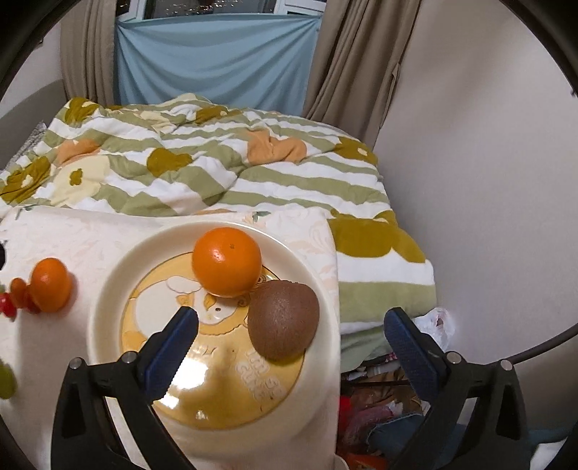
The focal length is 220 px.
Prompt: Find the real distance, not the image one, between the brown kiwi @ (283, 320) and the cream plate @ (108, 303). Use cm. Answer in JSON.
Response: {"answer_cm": 14.9}

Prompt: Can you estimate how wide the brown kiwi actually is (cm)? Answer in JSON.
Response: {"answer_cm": 5.3}

